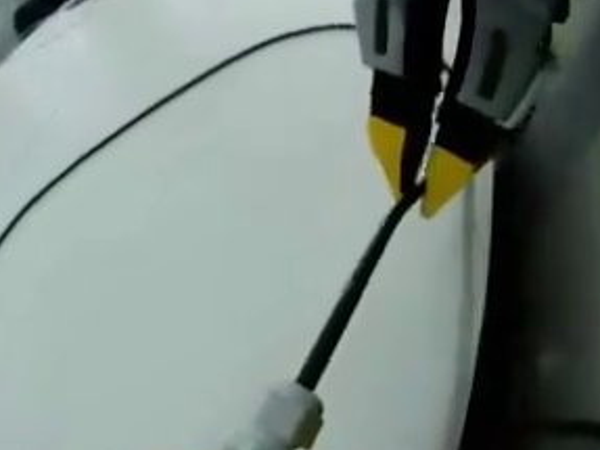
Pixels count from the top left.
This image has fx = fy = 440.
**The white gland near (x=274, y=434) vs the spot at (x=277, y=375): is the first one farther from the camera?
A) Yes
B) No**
B

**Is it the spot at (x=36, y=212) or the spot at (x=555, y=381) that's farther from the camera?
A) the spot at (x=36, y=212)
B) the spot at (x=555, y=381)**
A

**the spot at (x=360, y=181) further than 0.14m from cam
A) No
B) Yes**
B

